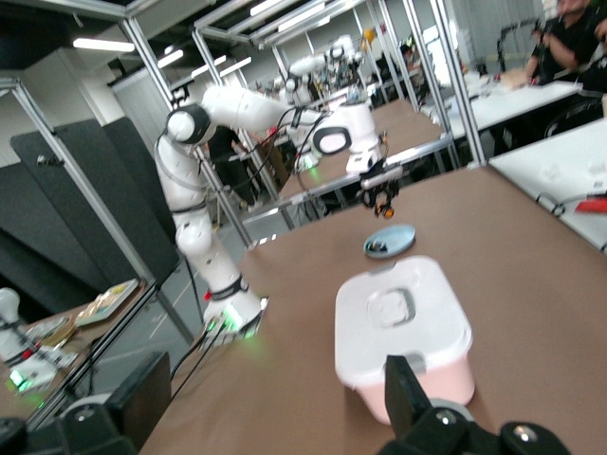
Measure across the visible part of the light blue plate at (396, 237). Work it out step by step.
Actual span ≈ 18.7 cm
Edge pixels: (364, 251), (414, 232)
Span in pixels = √((414 - 364)² + (251 - 232)²) = 53 px
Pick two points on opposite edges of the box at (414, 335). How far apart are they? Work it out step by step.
Actual span ≈ 23.4 cm
Edge pixels: (335, 355), (467, 323)
Span in pixels = √((467 - 335)² + (355 - 323)²) = 136 px
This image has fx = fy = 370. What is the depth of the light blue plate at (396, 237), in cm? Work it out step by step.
Distance = focal length · actual span / span in pixels = 370 · 18.7 / 53 = 130.5 cm
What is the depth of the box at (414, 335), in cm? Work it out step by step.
Distance = focal length · actual span / span in pixels = 370 · 23.4 / 136 = 63.7 cm
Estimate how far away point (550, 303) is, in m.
0.763
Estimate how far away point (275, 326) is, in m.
1.138
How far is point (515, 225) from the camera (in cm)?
107.5
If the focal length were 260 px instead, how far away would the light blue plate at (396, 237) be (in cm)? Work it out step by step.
Distance = focal length · actual span / span in pixels = 260 · 18.7 / 53 = 91.7 cm
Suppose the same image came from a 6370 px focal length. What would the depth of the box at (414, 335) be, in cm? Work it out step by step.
Distance = focal length · actual span / span in pixels = 6370 · 23.4 / 136 = 1096.0 cm
